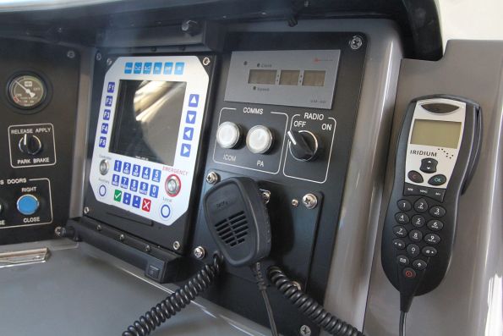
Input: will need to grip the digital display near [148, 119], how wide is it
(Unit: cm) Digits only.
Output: 8.0
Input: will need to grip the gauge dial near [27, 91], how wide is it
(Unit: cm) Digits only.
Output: 4.9
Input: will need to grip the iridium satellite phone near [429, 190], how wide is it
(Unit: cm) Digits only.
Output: 5.8
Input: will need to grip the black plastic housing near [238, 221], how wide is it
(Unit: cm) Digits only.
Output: 5.7
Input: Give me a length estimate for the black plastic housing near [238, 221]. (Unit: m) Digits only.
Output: 0.084
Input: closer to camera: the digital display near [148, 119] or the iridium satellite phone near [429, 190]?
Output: iridium satellite phone
